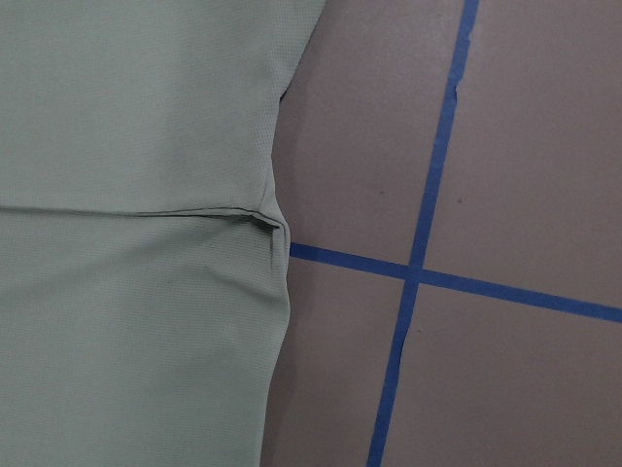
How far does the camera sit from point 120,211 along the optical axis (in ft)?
1.039

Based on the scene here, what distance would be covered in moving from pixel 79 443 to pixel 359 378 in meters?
0.201

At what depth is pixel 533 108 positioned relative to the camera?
0.317 metres

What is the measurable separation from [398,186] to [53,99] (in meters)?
0.254

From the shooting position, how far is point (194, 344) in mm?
316

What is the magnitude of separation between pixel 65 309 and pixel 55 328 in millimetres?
14

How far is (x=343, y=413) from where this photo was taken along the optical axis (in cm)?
31.4

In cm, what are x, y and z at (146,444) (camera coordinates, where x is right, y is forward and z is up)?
(-11.6, 31.5, -14.9)

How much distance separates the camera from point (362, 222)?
1.041ft

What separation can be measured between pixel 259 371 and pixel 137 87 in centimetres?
21.9

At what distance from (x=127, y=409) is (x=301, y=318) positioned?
5.43 inches

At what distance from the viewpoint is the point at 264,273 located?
0.317m

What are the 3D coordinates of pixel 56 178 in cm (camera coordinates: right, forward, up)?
(-18.1, 31.9, 3.8)

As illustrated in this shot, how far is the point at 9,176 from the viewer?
0.319 meters

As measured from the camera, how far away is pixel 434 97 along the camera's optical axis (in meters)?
0.319

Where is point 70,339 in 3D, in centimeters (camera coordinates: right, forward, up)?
(-17.0, 31.5, -7.5)

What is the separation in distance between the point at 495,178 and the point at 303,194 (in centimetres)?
13.5

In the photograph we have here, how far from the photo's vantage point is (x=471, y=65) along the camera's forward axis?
12.55 inches
